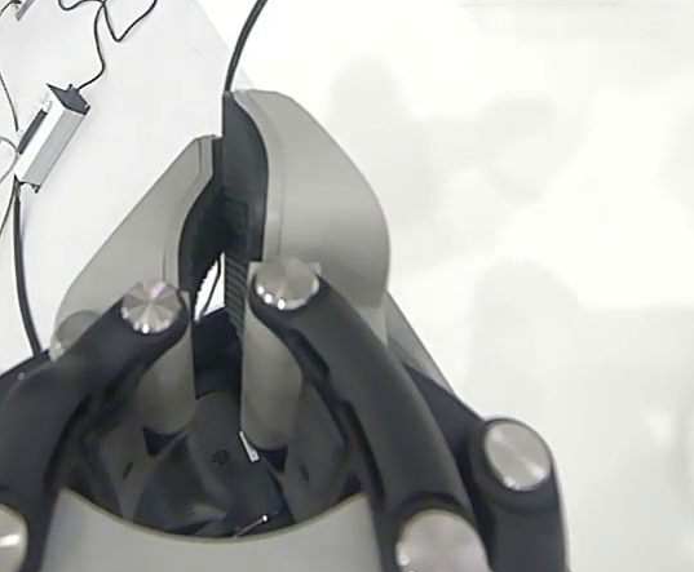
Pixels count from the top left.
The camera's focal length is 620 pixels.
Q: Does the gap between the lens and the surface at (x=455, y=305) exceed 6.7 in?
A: yep
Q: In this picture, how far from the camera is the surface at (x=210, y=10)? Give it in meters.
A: 0.450
